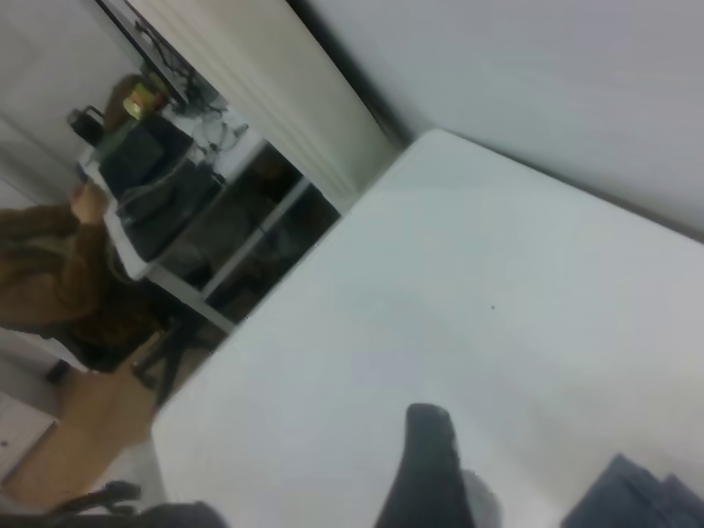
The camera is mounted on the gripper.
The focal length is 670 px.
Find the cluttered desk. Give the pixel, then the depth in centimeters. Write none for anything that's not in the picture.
[165, 175], 187.5 centimetres

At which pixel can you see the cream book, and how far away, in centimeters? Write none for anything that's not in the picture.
none

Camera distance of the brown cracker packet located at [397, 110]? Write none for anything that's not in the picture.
none

